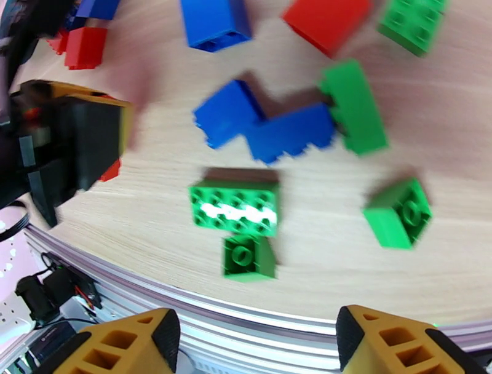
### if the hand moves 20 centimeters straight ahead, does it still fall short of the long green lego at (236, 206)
No.

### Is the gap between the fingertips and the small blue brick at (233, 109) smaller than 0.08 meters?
No.

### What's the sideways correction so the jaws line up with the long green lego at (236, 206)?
14 millimeters left.

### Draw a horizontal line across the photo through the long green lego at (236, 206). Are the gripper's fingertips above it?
No.

